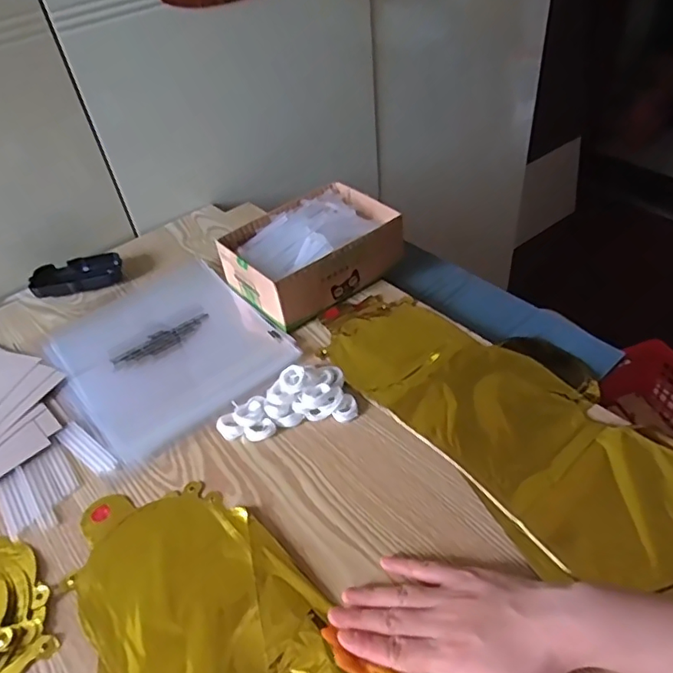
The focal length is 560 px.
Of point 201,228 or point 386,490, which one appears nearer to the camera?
point 386,490

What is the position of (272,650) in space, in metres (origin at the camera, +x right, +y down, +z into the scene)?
(-0.044, 0.215, 0.380)

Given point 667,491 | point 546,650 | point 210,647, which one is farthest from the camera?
point 667,491

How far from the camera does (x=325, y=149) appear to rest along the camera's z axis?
0.940 meters

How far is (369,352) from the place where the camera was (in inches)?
22.80

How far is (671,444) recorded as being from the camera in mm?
487

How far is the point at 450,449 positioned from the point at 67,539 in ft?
1.090

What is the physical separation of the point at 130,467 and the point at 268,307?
0.220 metres

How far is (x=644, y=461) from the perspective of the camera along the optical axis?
0.461 m

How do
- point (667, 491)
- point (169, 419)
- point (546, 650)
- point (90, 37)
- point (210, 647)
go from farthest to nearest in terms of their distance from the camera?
1. point (90, 37)
2. point (169, 419)
3. point (667, 491)
4. point (210, 647)
5. point (546, 650)

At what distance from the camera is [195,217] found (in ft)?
2.758

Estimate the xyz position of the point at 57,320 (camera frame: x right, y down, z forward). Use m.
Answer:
(-0.342, -0.019, 0.680)

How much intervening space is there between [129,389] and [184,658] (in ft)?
0.917

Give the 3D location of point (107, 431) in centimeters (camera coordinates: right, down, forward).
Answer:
(-22.3, 9.3, 54.1)

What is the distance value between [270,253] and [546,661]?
463 millimetres

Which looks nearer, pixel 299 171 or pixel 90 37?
pixel 90 37

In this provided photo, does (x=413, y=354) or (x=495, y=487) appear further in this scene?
(x=413, y=354)

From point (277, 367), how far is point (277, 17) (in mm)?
539

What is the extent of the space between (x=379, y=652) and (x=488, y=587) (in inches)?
3.35

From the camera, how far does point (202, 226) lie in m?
0.812

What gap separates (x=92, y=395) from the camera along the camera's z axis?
0.576 metres

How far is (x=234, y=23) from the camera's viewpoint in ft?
2.506

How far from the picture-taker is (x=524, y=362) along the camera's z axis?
0.559m
